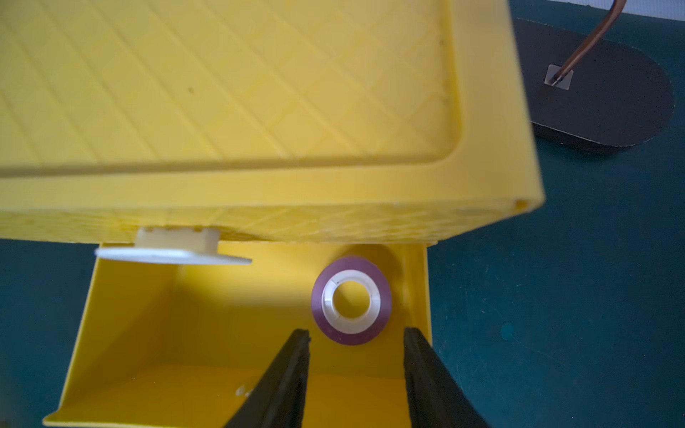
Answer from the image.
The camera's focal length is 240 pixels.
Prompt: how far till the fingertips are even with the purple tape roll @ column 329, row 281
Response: 8.6 cm

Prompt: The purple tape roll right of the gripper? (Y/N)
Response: N

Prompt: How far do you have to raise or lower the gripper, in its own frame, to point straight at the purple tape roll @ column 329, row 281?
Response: down: 4.7 cm

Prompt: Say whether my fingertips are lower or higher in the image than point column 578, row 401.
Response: higher

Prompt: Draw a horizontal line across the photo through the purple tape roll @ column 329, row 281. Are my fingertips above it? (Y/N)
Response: N

